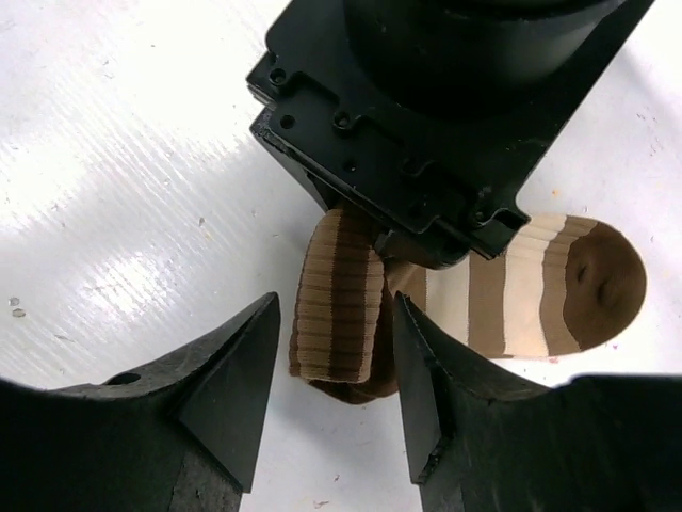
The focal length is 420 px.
range point x=364, y=450 to point x=261, y=270 (m): 0.10
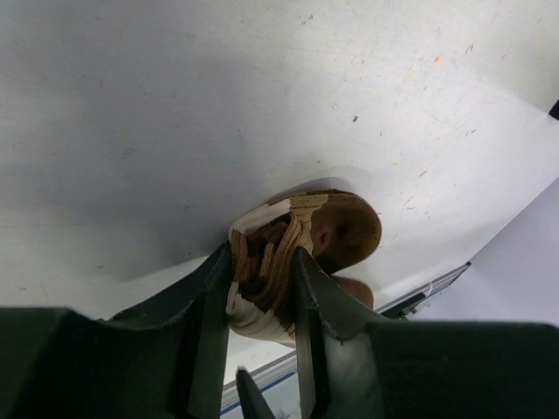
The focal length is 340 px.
range point x=377, y=96 to point x=307, y=199 (m): 0.05
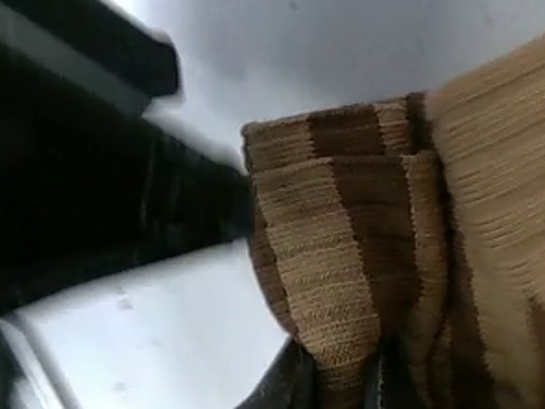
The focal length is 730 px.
range point x=268, y=258 to point x=472, y=161 (m): 0.04
